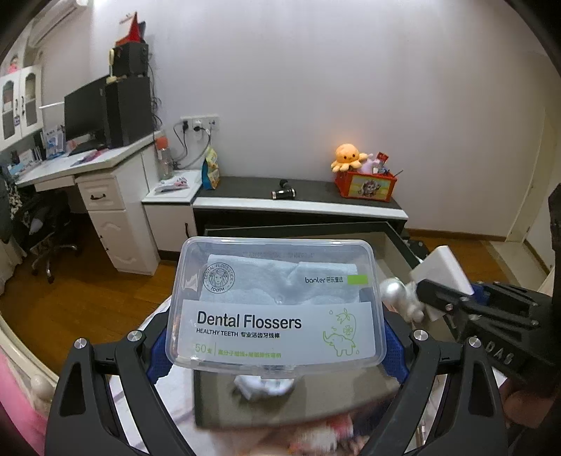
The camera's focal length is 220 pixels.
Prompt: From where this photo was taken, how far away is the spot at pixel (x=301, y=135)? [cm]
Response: 117.2 cm

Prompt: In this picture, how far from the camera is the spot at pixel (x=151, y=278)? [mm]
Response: 1125 mm

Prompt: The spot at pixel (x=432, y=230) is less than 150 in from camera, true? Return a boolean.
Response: true

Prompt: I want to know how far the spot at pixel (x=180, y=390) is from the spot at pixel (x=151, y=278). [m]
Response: 1.170 m

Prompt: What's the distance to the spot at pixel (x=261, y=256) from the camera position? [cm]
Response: 8.9 cm

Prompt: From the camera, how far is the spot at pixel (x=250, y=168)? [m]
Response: 1.295 m

